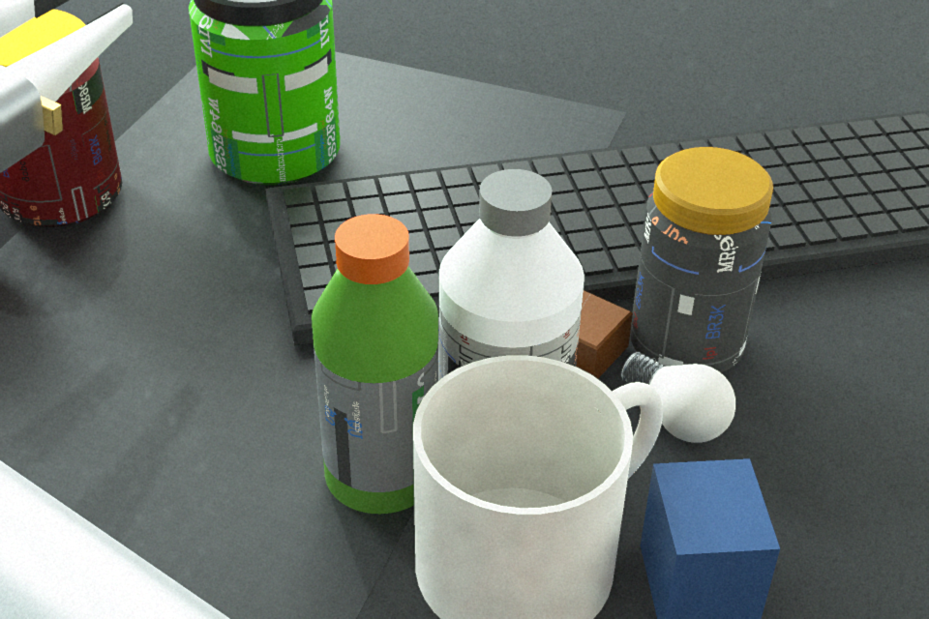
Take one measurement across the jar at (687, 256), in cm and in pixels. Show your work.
Actual span ≈ 5.8 cm
Edge pixels: (641, 250), (761, 266)
Apparent span = √((761 - 641)² + (266 - 250)²) = 121 px
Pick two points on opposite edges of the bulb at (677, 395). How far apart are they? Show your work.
Actual span ≈ 3.3 cm
Edge pixels: (670, 433), (683, 365)
Apparent span = √((683 - 670)² + (433 - 365)²) = 69 px
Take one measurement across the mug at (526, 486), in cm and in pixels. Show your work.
Actual span ≈ 8.4 cm
Edge pixels: (414, 486), (625, 486)
Apparent span = 625 - 414 = 211 px
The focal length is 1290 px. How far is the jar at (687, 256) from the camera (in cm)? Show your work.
Depth = focal length · actual span / apparent span = 1290 · 5.8 / 121 = 61.8 cm
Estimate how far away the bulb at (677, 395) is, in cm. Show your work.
Depth = focal length · actual span / apparent span = 1290 · 3.3 / 69 = 61.7 cm
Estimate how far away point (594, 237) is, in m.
0.726
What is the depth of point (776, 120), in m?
0.854
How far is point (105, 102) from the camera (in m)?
0.740
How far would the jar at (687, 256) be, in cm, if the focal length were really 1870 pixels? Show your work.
Depth = focal length · actual span / apparent span = 1870 · 5.8 / 121 = 89.6 cm
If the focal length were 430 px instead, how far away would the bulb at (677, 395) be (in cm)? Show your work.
Depth = focal length · actual span / apparent span = 430 · 3.3 / 69 = 20.6 cm
